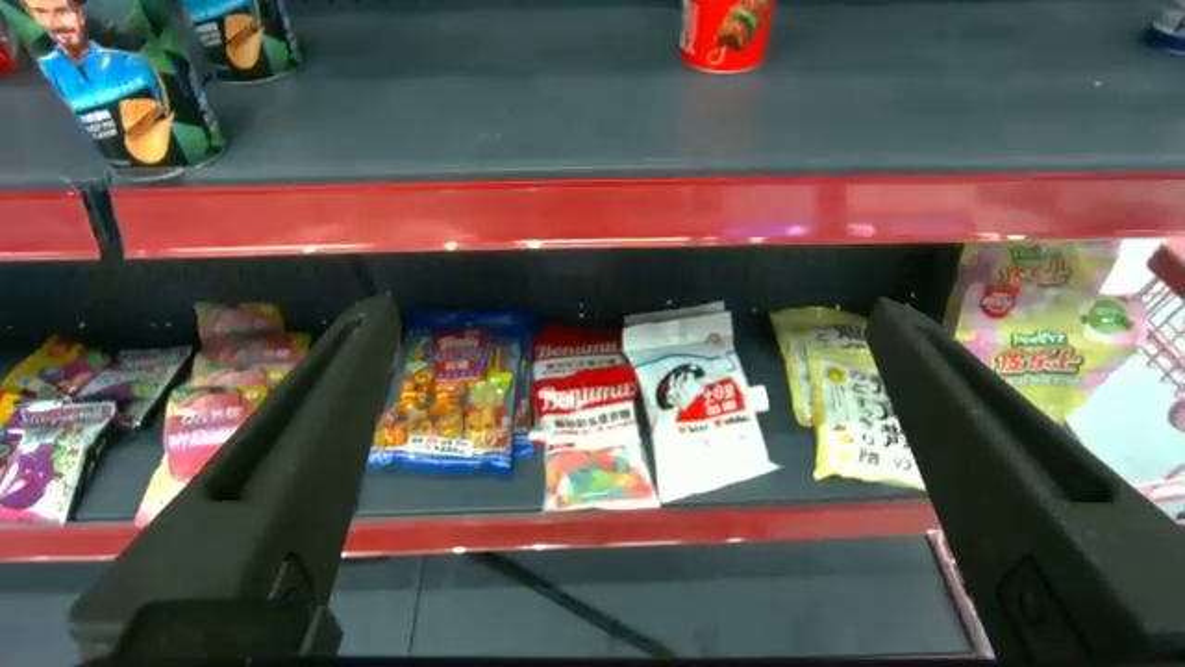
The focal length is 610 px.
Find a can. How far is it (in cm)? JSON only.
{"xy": [734, 30], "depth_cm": 42.9}
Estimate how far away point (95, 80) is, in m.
0.312
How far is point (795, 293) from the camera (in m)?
0.826
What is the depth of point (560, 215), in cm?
35.7
